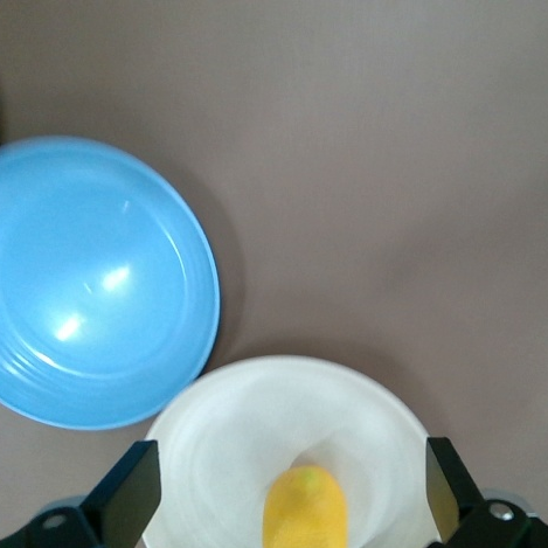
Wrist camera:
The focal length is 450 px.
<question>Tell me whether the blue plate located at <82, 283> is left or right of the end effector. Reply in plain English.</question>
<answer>Relative to the end effector, the blue plate located at <82, 283> falls on the left.</answer>
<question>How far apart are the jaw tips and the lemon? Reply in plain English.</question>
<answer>The lemon sits 15.2 cm from the gripper's fingertips.</answer>
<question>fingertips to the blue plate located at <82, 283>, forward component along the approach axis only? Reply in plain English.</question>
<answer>For the fingertips to be even with the blue plate located at <82, 283>, the arm must advance 15.7 cm.</answer>
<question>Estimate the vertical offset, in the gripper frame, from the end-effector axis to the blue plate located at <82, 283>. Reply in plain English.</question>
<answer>For the arm to point straight at the blue plate located at <82, 283>, its up/down shift in the gripper's own frame is 4.1 cm up.</answer>
